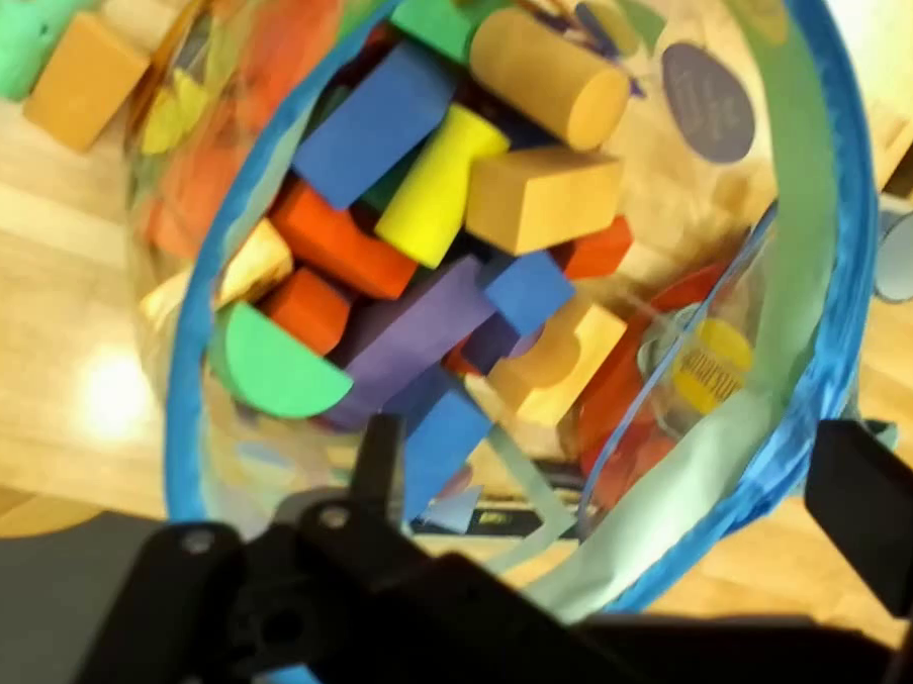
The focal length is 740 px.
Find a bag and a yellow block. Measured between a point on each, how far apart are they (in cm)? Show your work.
Bag: pixel (850, 200), depth ≈ 23.3 cm
Yellow block: pixel (445, 188), depth ≈ 37.0 cm
Gap across the image ≈ 13.8 cm
Depth gap = 37.0 - 23.3 = 13.7 cm
Straight-line distance = √(gap across the image² + depth gap²) = √(13.8² + 13.7²) = 19.4 cm
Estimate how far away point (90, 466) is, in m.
0.523
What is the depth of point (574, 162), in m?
0.369
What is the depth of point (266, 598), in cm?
10.8
